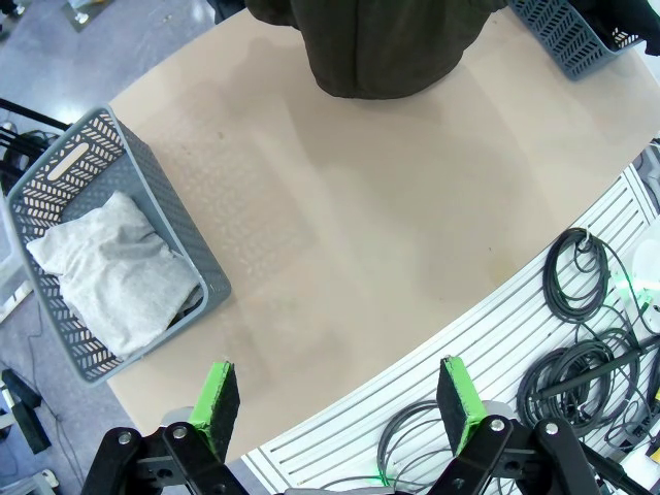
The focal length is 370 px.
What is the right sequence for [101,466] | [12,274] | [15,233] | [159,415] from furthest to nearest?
1. [12,274]
2. [159,415]
3. [15,233]
4. [101,466]

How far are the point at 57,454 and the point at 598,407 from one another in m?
2.262

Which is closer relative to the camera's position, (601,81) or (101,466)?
(101,466)

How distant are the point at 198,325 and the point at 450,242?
1.216 feet

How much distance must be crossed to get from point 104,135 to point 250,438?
483 mm

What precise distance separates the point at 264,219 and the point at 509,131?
1.283ft

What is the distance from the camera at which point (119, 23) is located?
148.5cm

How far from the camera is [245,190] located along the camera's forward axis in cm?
50.9

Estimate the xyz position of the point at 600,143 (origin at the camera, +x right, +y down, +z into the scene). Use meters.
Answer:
(0.467, -0.182, 0.501)

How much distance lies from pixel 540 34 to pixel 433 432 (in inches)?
29.37

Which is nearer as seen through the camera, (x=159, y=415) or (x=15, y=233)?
(x=15, y=233)

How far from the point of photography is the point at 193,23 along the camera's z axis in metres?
1.468

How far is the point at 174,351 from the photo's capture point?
49.8cm

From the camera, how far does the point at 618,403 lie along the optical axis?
60.5 centimetres

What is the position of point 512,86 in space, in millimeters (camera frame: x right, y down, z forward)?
(295, -264, 510)

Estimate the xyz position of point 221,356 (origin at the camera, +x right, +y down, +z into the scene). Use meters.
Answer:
(-0.151, 0.149, 0.496)

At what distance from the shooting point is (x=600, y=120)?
19.84 inches

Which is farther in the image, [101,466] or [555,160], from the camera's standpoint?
[555,160]

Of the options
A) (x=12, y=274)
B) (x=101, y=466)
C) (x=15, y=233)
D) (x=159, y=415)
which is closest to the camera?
(x=101, y=466)

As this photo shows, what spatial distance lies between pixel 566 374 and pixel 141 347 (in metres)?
0.731

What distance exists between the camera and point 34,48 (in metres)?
1.494

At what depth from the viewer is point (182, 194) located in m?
0.511

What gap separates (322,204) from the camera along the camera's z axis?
19.88 inches
